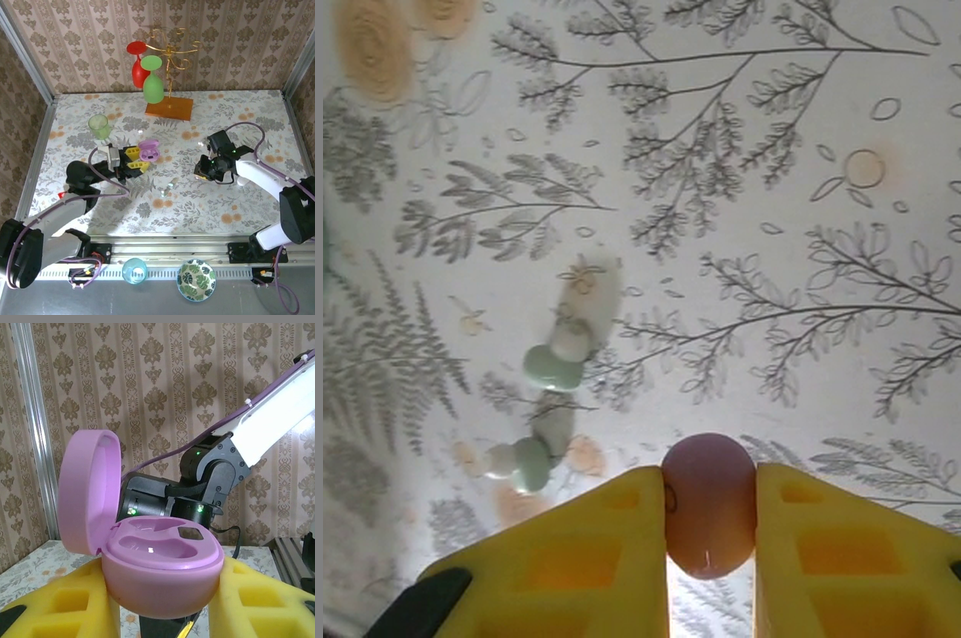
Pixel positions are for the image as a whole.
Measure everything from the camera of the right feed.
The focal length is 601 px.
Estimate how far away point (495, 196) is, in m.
0.20
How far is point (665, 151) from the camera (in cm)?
15.9
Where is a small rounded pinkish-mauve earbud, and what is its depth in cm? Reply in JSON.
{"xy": [710, 502], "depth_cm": 8.6}
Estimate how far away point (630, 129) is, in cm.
16.3
